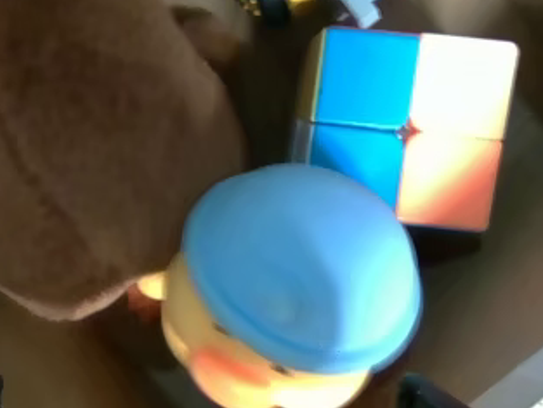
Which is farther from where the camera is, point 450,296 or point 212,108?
point 450,296

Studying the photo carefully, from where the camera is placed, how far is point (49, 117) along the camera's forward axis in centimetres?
11.5

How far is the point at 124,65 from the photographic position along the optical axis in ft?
0.401

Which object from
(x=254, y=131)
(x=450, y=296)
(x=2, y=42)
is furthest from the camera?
(x=254, y=131)

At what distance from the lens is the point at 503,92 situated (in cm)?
14.8

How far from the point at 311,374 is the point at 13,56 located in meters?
0.090

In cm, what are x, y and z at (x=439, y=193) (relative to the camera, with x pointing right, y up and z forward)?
(4.1, 0.3, 14.9)

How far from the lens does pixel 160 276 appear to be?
0.134 meters

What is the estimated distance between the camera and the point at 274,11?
6.26 inches

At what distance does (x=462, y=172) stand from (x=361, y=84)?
3.4 centimetres

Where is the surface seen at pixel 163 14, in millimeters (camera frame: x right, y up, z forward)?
(-26, 45, 132)

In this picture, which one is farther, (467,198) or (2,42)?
(467,198)

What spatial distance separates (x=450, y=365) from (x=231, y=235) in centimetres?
5.9

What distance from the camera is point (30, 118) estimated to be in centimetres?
11.4

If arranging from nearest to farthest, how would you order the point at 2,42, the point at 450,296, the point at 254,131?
the point at 2,42 < the point at 450,296 < the point at 254,131

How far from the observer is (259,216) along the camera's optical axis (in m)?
0.118

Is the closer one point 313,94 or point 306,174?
point 306,174

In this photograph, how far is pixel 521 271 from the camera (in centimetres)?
14.6

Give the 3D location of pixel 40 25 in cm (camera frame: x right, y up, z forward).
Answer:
(-4.9, 3.8, 11.4)

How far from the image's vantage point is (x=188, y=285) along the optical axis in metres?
0.123

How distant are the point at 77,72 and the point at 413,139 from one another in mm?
83

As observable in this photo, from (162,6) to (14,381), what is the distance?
9.9 cm
